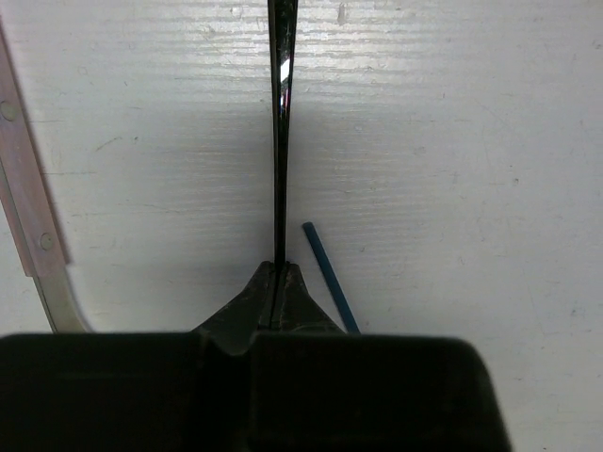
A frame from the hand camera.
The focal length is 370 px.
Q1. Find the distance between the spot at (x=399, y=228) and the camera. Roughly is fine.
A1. 147 mm

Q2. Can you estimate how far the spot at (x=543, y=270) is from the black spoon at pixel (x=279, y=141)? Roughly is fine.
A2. 124 mm

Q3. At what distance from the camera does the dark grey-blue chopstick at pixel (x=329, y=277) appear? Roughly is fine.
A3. 152 mm

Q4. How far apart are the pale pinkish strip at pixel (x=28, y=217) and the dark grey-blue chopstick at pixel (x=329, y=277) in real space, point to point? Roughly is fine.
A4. 118 mm

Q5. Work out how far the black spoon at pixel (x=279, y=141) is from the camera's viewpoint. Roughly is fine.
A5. 135 mm

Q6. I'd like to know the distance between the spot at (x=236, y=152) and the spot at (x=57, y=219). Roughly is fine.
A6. 75 mm

